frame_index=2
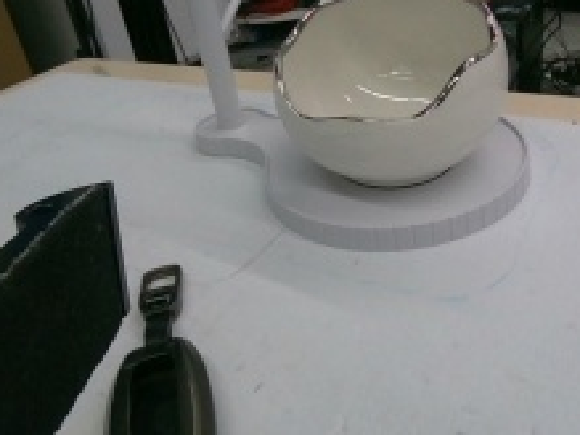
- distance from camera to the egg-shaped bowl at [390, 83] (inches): 14.8
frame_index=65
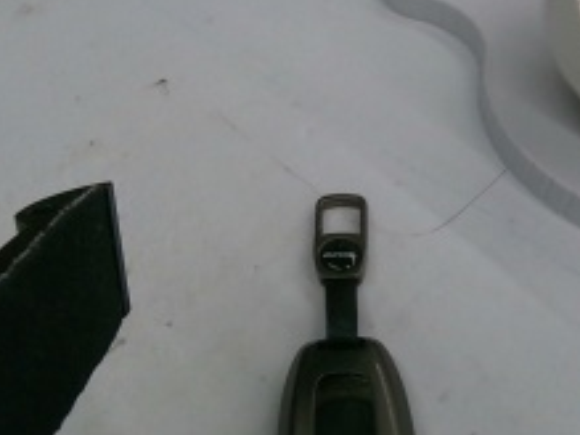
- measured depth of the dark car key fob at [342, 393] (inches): 7.1
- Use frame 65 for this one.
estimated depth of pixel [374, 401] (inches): 7.0
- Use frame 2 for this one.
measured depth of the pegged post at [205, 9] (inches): 16.0
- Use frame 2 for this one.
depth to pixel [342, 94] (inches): 14.8
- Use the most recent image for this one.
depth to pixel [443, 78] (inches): 11.2
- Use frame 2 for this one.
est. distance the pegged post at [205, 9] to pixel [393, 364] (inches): 11.2
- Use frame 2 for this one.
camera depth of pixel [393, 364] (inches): 9.7
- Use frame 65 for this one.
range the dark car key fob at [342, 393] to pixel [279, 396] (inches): 1.1
